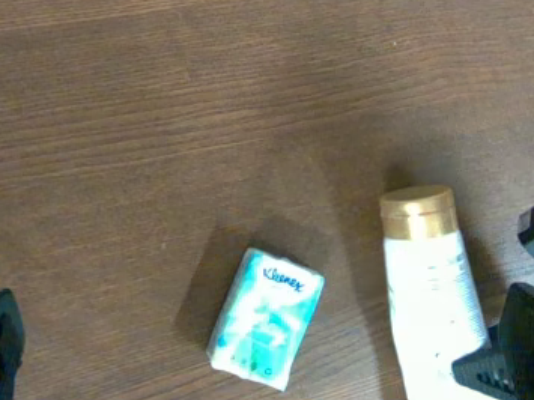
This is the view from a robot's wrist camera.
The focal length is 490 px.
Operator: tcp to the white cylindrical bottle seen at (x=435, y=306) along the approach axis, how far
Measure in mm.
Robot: Around 159mm forward.
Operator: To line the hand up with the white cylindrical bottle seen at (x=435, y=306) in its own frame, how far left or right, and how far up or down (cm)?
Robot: The alignment correction needed for the white cylindrical bottle seen at (x=435, y=306) in the gripper's own frame is 10.8cm right and 15.6cm down.
